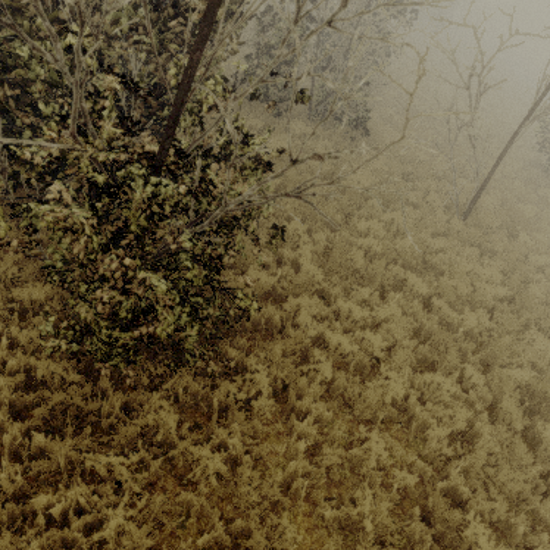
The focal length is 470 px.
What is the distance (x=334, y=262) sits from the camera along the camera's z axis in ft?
28.2

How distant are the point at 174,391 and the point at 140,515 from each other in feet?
5.24

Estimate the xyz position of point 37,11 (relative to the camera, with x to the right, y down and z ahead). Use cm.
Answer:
(-150, -168, 321)

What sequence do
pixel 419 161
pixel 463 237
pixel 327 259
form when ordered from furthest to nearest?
pixel 419 161, pixel 463 237, pixel 327 259

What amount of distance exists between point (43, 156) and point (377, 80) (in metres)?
11.3

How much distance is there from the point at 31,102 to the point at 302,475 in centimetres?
604

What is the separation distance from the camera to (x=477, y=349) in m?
8.69

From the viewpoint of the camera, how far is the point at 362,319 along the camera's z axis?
8.13 metres

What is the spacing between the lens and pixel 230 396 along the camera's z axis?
233 inches

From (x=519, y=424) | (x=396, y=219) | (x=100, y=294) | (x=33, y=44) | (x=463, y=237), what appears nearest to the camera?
(x=33, y=44)

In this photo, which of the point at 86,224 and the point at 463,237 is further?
the point at 463,237

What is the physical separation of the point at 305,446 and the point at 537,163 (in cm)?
1795

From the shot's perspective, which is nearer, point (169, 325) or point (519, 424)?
point (169, 325)

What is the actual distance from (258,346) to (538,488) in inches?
179

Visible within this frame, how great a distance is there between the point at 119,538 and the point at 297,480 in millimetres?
1962

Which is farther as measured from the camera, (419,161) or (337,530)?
(419,161)

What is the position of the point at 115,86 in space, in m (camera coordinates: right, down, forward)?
(-1.03, -1.24, 3.25)

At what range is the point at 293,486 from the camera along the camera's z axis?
5328 millimetres

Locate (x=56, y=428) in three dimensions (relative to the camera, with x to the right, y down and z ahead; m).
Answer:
(-2.34, 1.67, 5.29)

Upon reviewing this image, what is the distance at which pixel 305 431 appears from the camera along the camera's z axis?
235 inches

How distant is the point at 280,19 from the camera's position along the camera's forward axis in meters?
12.4

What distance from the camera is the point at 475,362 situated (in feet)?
26.6

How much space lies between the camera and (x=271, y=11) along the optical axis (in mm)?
11936
